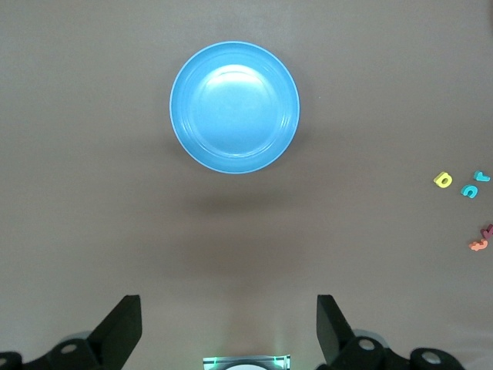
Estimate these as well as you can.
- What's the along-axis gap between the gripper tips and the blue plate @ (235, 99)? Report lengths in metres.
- 0.320 metres
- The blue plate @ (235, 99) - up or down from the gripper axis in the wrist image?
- Up
